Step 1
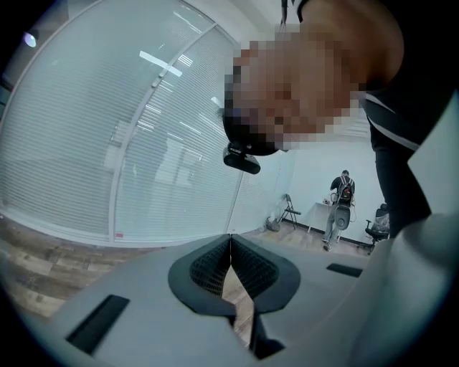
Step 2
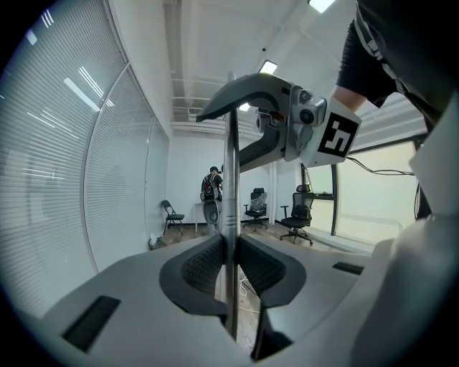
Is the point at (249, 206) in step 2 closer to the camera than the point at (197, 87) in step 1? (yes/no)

No.

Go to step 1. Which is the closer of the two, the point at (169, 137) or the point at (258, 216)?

point at (169, 137)

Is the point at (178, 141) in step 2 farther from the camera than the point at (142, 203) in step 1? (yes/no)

Yes.

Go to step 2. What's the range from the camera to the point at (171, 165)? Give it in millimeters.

2658

